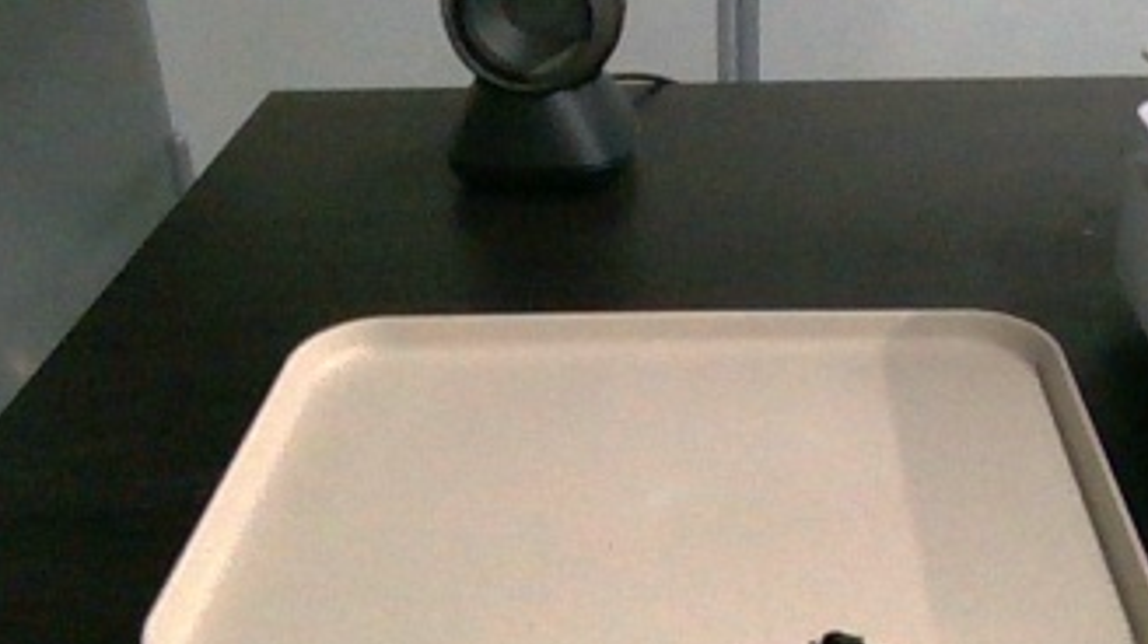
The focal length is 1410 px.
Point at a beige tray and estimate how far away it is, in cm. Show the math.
Location: (474, 509)
Endpoints: (208, 511), (1121, 511)
Apparent size = 1121 - 208 = 913 px
True size ≈ 30.1 cm
Depth = focal length × true size / apparent size = 1410 × 30.1 / 913 = 46.5 cm
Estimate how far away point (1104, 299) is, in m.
0.60
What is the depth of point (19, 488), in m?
0.50
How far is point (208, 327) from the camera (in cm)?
60.4
